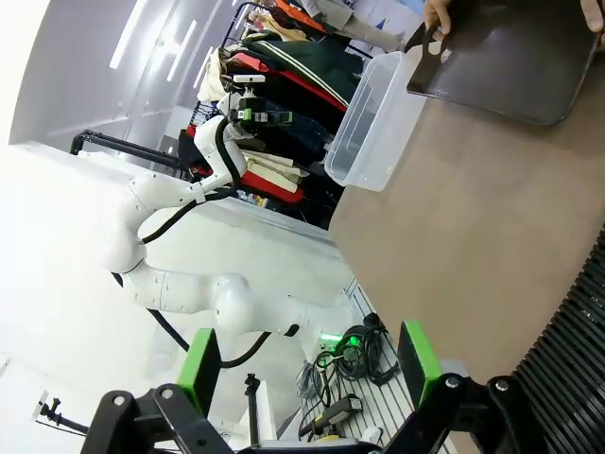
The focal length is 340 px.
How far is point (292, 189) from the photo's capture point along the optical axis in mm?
2065

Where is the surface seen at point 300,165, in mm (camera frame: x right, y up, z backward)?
(-18, 420, -2038)

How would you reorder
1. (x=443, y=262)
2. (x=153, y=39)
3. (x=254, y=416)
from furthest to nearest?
(x=153, y=39), (x=254, y=416), (x=443, y=262)

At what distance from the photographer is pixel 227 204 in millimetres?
2123

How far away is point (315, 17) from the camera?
8.818ft

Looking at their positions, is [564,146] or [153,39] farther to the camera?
[153,39]

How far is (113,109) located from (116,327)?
239.2 cm

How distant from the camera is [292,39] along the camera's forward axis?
129.49 inches

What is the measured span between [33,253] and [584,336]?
2.558 meters

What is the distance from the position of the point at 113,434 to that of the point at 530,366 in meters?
0.364

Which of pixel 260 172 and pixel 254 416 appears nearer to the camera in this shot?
pixel 254 416

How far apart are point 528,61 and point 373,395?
75.8 centimetres

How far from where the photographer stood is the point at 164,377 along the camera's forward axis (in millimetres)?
2243

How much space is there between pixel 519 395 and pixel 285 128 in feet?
6.074

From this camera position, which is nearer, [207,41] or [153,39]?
[153,39]

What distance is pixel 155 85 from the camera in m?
4.278

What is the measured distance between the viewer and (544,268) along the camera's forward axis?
1.054 ft

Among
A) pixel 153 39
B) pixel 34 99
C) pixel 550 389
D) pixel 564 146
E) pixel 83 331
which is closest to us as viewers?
pixel 550 389

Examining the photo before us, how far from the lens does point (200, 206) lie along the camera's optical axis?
1972mm

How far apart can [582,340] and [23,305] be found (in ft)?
9.473

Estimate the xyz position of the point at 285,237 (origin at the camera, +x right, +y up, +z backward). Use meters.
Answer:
(-0.109, -0.021, -2.045)

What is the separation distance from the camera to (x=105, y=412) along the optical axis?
3.52 inches

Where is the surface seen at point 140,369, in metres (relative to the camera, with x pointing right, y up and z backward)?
(-1.207, -1.000, -2.194)
